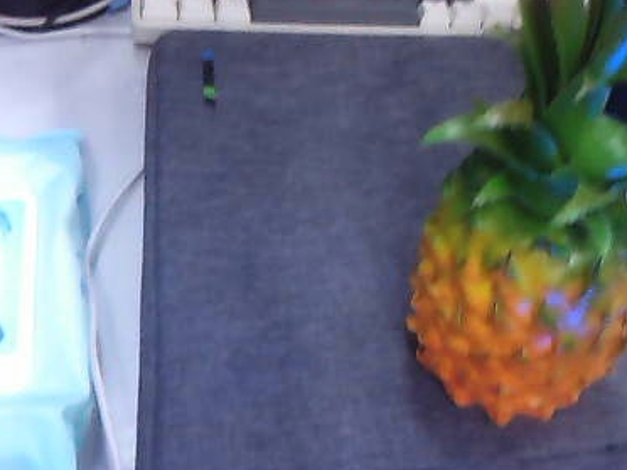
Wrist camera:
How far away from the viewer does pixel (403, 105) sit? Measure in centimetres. ~49.0 cm
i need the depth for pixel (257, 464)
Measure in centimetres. ~33.4 cm
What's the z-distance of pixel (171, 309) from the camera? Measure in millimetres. ~381 mm
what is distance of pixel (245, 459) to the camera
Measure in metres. ~0.335 m
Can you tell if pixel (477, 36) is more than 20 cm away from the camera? Yes
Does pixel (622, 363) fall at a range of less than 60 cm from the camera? Yes
